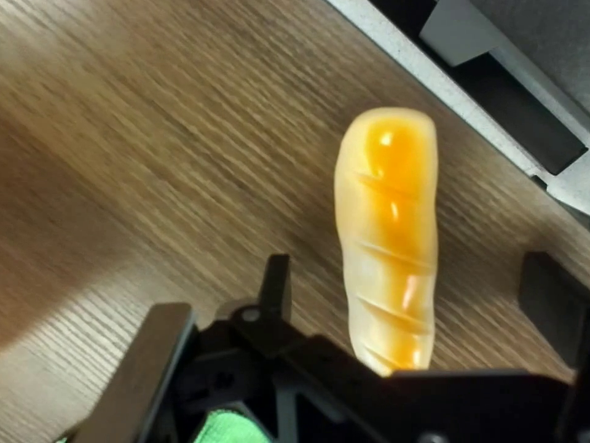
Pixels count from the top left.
Prompt: How far are the spot at pixel (503, 385) and the yellow bread at pixel (389, 240) from each other in m? Just the number.
Response: 0.059

Prompt: how far between the spot at pixel (418, 323) and the spot at pixel (457, 154)
[m] Just the number.
Response: 0.058

